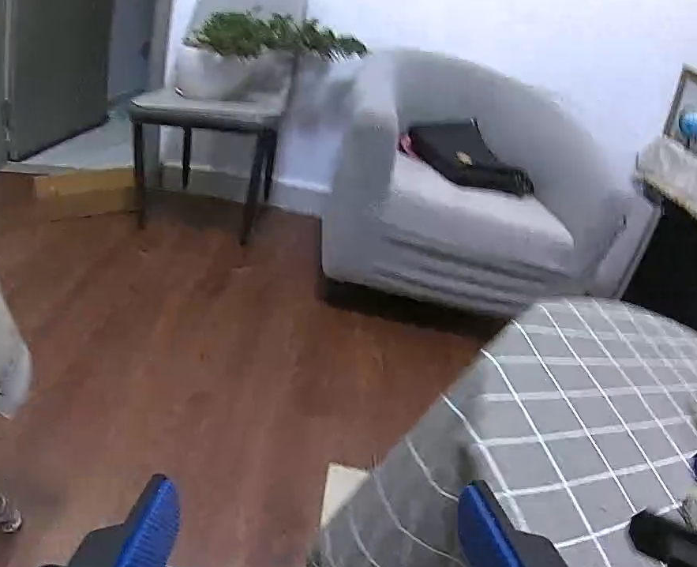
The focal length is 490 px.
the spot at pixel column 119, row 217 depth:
1482 millimeters.
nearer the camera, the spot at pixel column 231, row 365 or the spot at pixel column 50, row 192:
The spot at pixel column 231, row 365.
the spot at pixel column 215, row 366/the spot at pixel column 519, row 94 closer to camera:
The spot at pixel column 215, row 366.
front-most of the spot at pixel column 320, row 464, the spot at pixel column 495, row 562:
The spot at pixel column 495, row 562.
